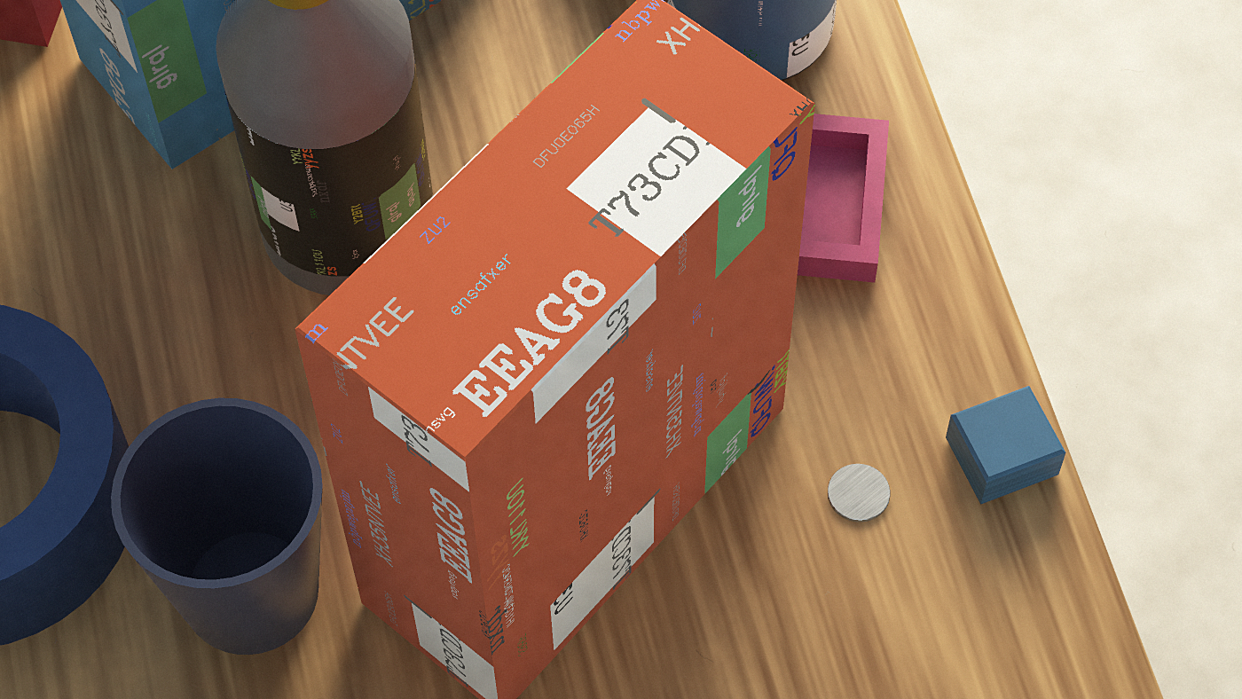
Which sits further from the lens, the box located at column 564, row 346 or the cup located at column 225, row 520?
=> the cup
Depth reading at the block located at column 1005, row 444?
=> 0.901 metres
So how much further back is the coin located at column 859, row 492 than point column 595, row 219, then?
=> 0.174 metres
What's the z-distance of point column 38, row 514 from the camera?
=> 0.860 metres
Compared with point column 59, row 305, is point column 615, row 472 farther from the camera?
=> no
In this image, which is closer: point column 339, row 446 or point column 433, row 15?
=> point column 339, row 446
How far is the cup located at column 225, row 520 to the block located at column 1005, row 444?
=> 0.275 metres
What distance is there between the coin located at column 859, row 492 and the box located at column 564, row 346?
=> 0.225 metres
